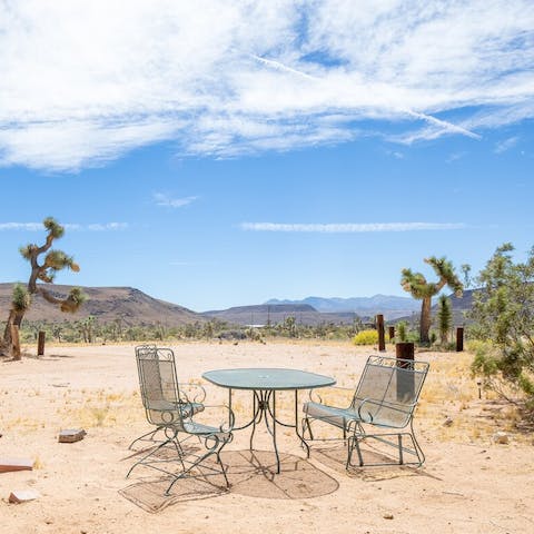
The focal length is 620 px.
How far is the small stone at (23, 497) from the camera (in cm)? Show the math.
Edges: (8, 499), (39, 495)
True span ≈ 26.6 cm
Span in pixels = √((39 − 8)² + (499 − 495)²) = 31 px
Depth = focal length × true span / span in pixels = 620 × 26.6 / 31 = 532.0 cm
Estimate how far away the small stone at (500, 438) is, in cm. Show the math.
Edges: (493, 437), (509, 437)
True span ≈ 19.8 cm
Span in pixels = 509 − 493 = 16 px
Depth = focal length × true span / span in pixels = 620 × 19.8 / 16 = 767.2 cm
